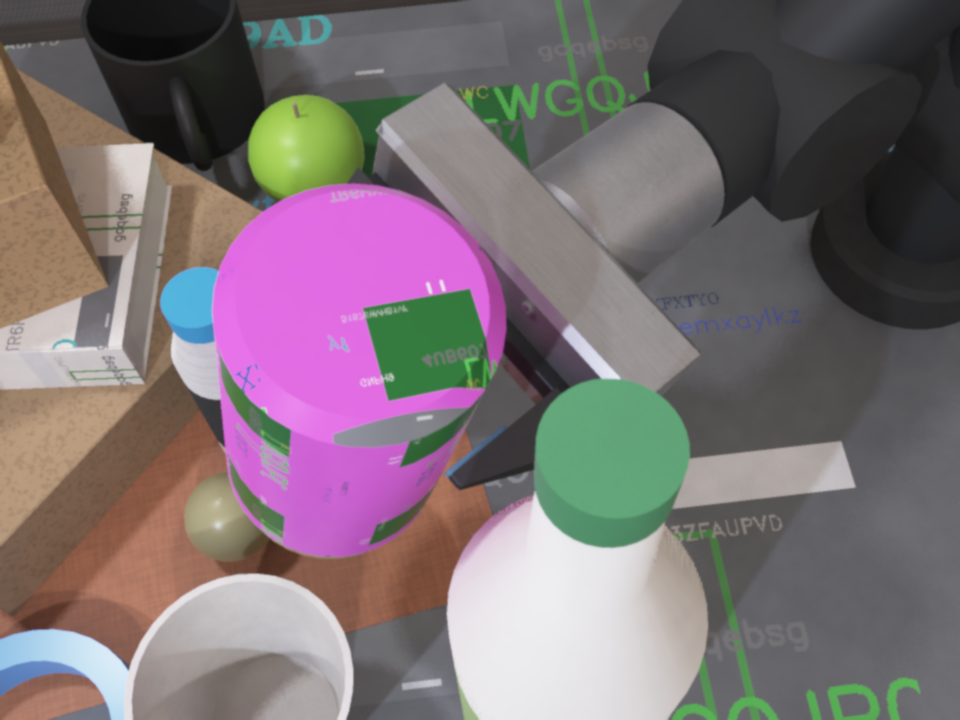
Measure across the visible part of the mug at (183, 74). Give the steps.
Actual size ≈ 8.2 cm
Endpoints: (112, 95), (251, 55)
Apparent size = √((251 - 112)² + (95 - 55)²) = 145 px
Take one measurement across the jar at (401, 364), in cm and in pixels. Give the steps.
Actual size ≈ 7.8 cm
Endpoints: (219, 383), (500, 355)
Apparent size = √((500 - 219)² + (383 - 355)²) = 282 px
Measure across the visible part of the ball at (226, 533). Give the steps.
Actual size ≈ 4.0 cm
Endpoints: (197, 487), (242, 559)
Apparent size = √((242 - 197)² + (559 - 487)²) = 85 px
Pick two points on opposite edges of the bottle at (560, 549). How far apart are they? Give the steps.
Actual size ≈ 6.3 cm
Endpoints: (465, 549), (684, 549)
Apparent size = 684 - 465 = 219 px
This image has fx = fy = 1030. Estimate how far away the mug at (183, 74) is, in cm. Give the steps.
Distance = focal length · actual size / apparent size = 1030 · 8.2 / 145 = 58.2 cm
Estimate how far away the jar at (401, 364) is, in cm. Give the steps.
Distance = focal length · actual size / apparent size = 1030 · 7.8 / 282 = 28.5 cm
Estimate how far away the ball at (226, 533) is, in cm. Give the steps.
Distance = focal length · actual size / apparent size = 1030 · 4.0 / 85 = 48.5 cm
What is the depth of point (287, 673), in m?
0.474
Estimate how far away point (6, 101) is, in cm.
43.8
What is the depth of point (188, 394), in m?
0.527
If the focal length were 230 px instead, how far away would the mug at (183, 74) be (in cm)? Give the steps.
Distance = focal length · actual size / apparent size = 230 · 8.2 / 145 = 13.0 cm
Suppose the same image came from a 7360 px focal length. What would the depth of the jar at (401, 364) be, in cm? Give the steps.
Distance = focal length · actual size / apparent size = 7360 · 7.8 / 282 = 203.6 cm
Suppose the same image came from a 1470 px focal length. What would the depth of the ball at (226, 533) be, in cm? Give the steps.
Distance = focal length · actual size / apparent size = 1470 · 4.0 / 85 = 69.2 cm
